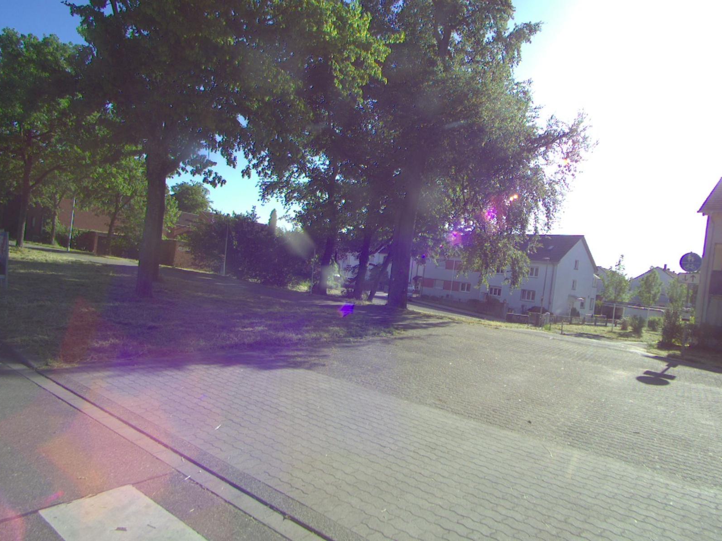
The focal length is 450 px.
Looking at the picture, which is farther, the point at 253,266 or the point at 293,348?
the point at 253,266

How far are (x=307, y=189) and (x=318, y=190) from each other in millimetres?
880

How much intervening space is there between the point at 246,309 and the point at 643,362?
10.4 m

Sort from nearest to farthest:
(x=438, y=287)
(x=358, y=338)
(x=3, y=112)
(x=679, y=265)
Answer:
(x=358, y=338) < (x=679, y=265) < (x=3, y=112) < (x=438, y=287)

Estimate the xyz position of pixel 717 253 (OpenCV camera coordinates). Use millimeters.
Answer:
(20276, -930, 24289)

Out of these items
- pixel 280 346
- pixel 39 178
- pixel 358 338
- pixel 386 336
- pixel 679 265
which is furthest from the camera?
pixel 39 178

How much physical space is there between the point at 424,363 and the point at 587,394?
2.69 metres

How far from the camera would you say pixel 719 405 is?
23.2ft

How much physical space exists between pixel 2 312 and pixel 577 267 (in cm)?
5336

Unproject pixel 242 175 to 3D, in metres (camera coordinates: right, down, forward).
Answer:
(-2.24, -1.74, 8.67)

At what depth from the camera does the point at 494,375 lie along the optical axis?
7625 mm

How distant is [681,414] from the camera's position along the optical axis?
6202mm

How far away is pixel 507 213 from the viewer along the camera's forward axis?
2083cm

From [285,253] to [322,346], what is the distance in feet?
80.0

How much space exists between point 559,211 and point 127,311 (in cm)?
1678

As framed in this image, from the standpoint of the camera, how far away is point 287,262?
102 ft

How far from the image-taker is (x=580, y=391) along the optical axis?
710cm

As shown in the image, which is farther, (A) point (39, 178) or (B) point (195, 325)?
(A) point (39, 178)

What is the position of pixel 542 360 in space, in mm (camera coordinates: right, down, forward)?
(4127, 1983, 9870)

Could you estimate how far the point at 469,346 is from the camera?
1075cm

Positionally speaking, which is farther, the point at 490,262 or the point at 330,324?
the point at 490,262

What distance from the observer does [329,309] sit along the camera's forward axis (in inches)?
620

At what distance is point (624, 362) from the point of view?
434 inches
